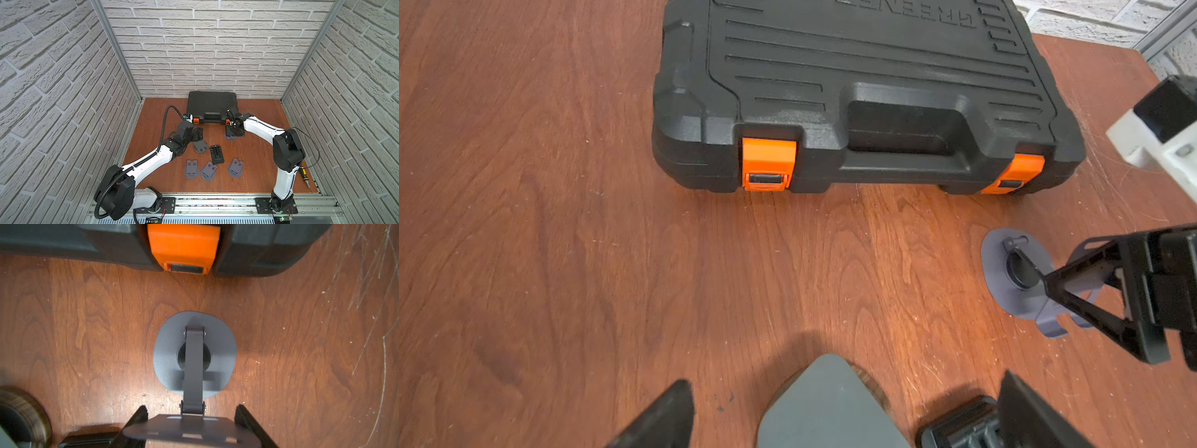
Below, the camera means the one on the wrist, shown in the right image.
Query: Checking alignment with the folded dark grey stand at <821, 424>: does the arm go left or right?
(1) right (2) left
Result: 2
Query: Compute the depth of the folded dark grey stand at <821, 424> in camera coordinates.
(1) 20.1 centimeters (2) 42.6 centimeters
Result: 1
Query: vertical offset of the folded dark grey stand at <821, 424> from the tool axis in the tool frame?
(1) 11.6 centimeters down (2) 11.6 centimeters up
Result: 1
